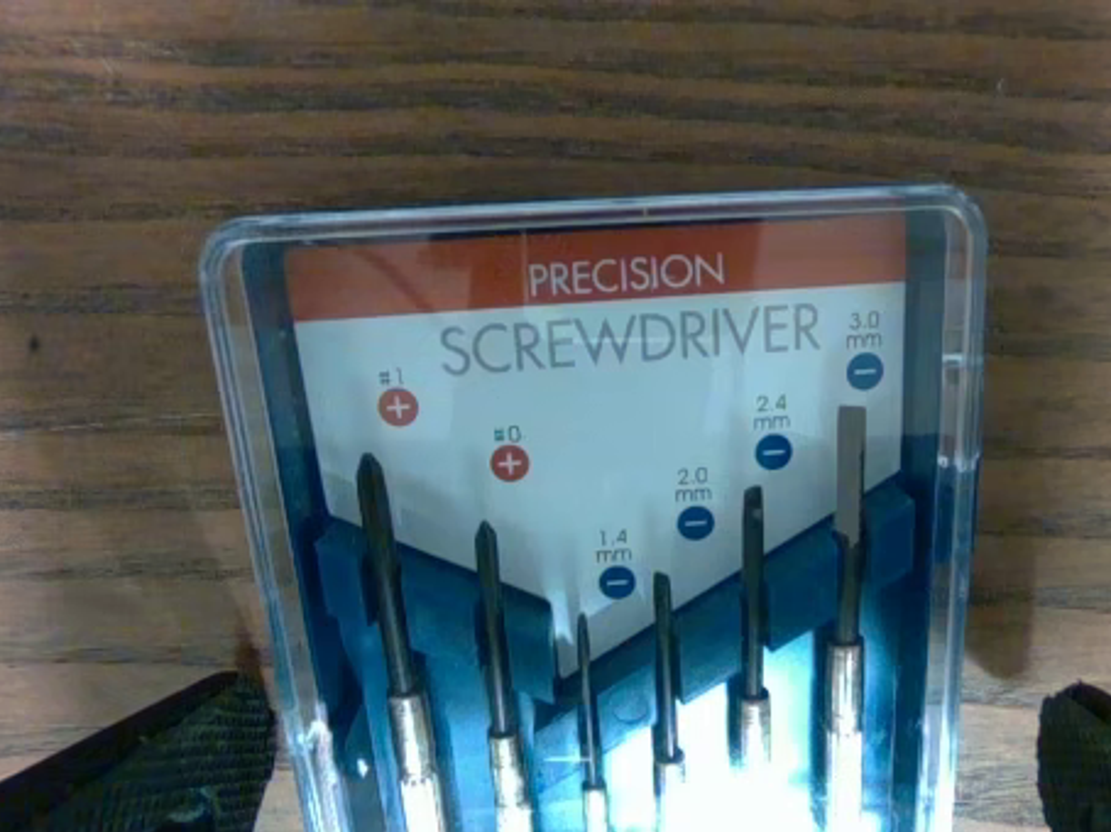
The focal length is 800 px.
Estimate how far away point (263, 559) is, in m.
0.090
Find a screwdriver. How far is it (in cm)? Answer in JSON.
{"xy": [409, 696], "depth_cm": 8.7}
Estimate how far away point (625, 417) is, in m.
0.087
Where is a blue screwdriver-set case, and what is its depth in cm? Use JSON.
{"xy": [605, 407], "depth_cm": 8.6}
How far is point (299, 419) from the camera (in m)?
0.084
